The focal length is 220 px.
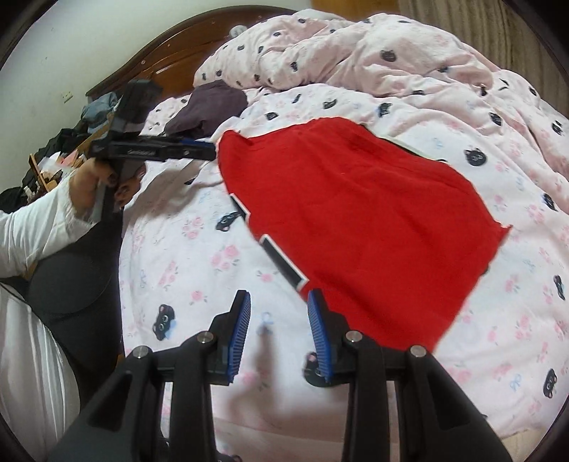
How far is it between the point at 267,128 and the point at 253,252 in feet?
0.985

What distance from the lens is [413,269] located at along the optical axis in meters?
0.148

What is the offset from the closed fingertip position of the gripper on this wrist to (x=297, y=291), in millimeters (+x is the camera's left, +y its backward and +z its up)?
(-14, -36, -4)

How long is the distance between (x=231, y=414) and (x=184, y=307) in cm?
10.0

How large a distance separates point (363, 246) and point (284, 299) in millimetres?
77

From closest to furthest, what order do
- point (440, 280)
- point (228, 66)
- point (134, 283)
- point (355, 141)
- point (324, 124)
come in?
point (440, 280)
point (134, 283)
point (355, 141)
point (324, 124)
point (228, 66)

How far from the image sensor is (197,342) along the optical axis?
0.074m

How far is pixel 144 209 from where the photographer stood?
29.7 cm

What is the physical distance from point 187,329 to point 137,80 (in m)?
0.279

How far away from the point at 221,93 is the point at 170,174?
0.282 metres

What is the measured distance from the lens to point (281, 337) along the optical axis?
14.8 cm

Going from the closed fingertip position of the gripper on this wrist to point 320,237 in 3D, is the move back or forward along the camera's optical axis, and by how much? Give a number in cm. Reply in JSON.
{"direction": "forward", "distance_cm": 5.2}

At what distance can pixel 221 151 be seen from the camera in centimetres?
29.1

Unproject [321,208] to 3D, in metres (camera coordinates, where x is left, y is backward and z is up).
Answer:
(-0.041, -0.207, 0.029)

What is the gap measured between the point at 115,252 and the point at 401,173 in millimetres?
389

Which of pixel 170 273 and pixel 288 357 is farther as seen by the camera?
pixel 170 273

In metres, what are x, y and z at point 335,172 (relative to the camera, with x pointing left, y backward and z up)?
(-0.064, -0.233, 0.075)

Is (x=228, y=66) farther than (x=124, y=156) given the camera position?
Yes

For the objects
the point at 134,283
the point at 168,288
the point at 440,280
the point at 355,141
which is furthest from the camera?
the point at 355,141

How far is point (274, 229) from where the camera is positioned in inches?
7.78

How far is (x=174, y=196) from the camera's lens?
29.0 cm

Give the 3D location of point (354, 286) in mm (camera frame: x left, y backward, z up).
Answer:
(-56, -152, -35)

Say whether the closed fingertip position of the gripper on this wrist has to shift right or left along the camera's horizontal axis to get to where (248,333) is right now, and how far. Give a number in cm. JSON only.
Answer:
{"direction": "left", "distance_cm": 2.4}

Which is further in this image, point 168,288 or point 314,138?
point 314,138

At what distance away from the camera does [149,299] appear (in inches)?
7.47

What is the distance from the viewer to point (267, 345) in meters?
0.146

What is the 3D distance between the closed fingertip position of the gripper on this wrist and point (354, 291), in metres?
0.058
